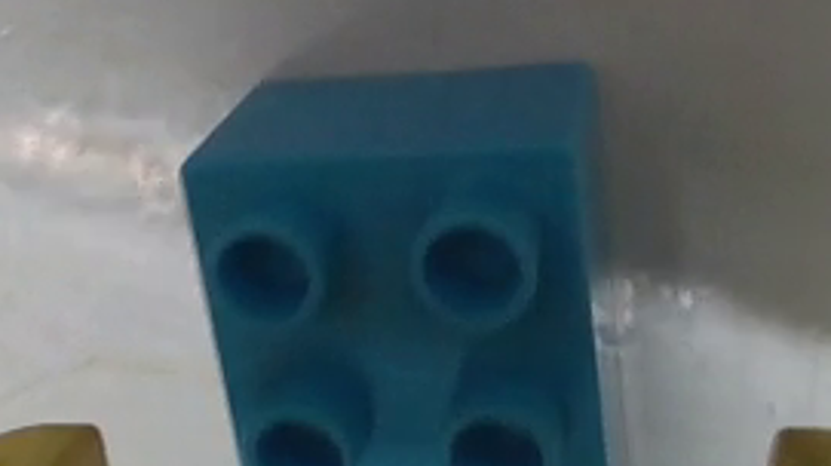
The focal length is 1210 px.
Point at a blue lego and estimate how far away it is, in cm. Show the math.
Pixel: (394, 228)
Endpoints: (240, 453), (603, 426)
Size in pixels = √((603 − 240)² + (453 − 426)²) = 364 px
True size ≈ 2.9 cm
Distance = focal length × true size ÷ size in pixels = 1210 × 2.9 ÷ 364 = 9.6 cm
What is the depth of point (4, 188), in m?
0.122
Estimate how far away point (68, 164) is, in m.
0.119
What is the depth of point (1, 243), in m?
0.124
